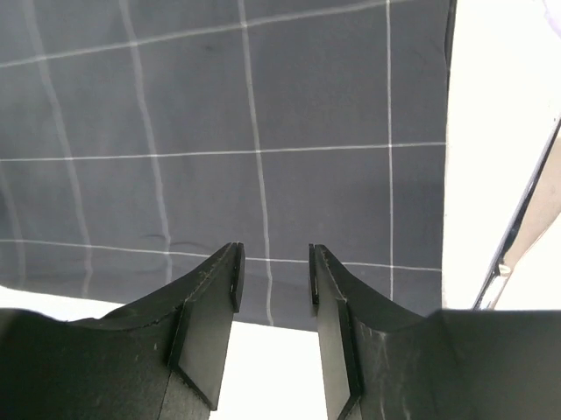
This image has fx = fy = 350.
[request] Which one is farther, camera-wise: point (190, 346) or point (211, 360)?
[reply] point (211, 360)
[request] Depth estimate for the mat at pixel (263, 131), please. Roughly is fine. Write numbers in words.
[reply] twenty-six centimetres
[request] From the camera, how far is point (17, 164)? Roughly is fine. Write numbers in words.
[reply] thirty-five centimetres
[request] Depth estimate for point (524, 104), please. Roughly is fine. Write numbers in words.
[reply] twenty-one centimetres
[request] Give me the depth of point (463, 305). Roughly is fine. Write numbers in words.
[reply] twenty-five centimetres
[request] what depth is point (372, 74) at
Roughly is fine. Write numbers in words.
[reply] twenty-three centimetres
[request] Estimate how far the mat at pixel (263, 131) lies from point (108, 121) in the physical scene. Roughly is fine. Write numbers in words.
[reply] fifteen centimetres
[request] what depth is point (108, 121) at
Roughly is fine. Write numbers in words.
[reply] thirty centimetres
